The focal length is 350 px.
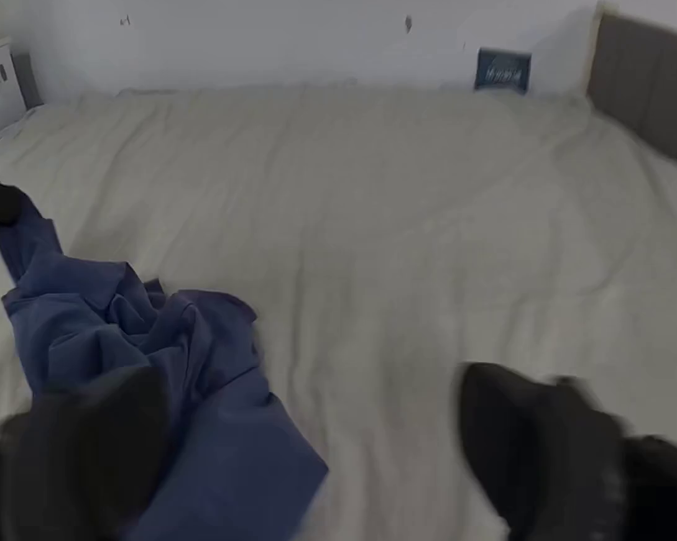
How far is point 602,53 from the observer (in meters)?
0.706

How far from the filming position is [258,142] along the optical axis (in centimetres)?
58.7

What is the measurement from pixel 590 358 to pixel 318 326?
26.1cm

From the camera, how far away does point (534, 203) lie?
0.433 metres

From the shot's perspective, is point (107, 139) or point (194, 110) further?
point (194, 110)

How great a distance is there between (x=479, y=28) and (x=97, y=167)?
102.6 centimetres

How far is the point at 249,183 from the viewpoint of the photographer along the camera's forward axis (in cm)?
48.8

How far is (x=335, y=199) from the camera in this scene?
456mm

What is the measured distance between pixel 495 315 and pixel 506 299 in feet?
0.083

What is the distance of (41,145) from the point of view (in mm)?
638

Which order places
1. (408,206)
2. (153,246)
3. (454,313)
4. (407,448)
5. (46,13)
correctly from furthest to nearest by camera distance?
(46,13), (408,206), (153,246), (454,313), (407,448)

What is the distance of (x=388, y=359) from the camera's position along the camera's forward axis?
29.9 centimetres

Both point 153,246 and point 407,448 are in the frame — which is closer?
point 407,448

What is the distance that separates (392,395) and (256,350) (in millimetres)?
120

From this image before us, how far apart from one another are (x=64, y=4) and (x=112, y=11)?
26.6 cm

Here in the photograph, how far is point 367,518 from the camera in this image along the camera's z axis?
0.212 m

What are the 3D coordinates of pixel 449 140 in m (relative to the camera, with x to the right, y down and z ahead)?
(0.202, -0.227, 0.581)

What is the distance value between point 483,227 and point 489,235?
0.017 meters

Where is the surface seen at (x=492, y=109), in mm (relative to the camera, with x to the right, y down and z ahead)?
(365, -359, 709)

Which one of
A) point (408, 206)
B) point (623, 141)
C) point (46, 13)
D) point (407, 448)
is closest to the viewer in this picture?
point (407, 448)

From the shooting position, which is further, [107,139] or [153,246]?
[107,139]

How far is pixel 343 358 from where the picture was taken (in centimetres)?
30.1

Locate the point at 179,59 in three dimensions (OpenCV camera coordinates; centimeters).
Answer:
(-52.4, -68.0, 93.4)
